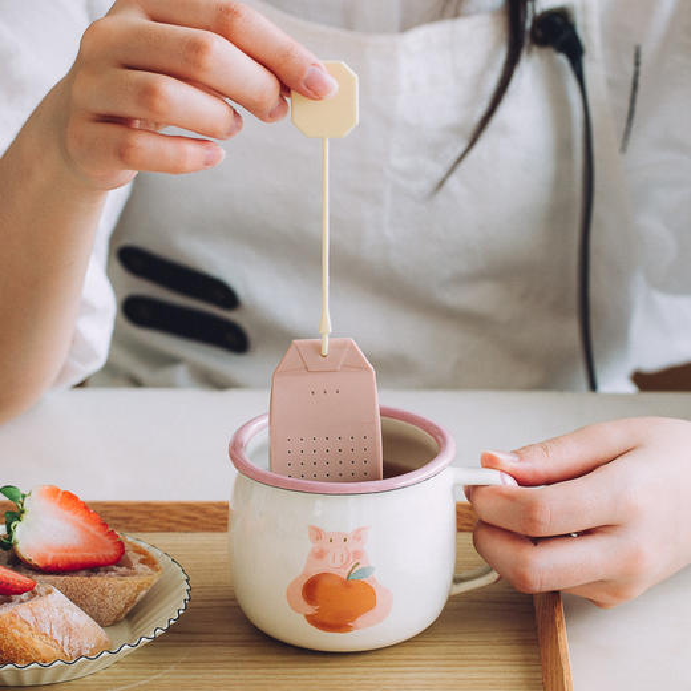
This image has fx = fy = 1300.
From the pink mug rim at [346, 488] to the white enamel mug at [351, 540] it is 2 cm.
Between point [168, 411] and the silicone tea infuser at [324, 364], the lens is nearest to the silicone tea infuser at [324, 364].
The estimated distance from the silicone tea infuser at [324, 364] to the cream hexagonal tag at [328, 108] is 10 cm.
Measured from the camera, the cream hexagonal tag is 51 cm away.
In the comparison between point [689, 477] and the pink mug rim, the closer to the camera is the pink mug rim.
The camera's distance to the white enamel mug comes out to 48 cm.
Looking through the camera, point [588, 560] is about 52 cm away.
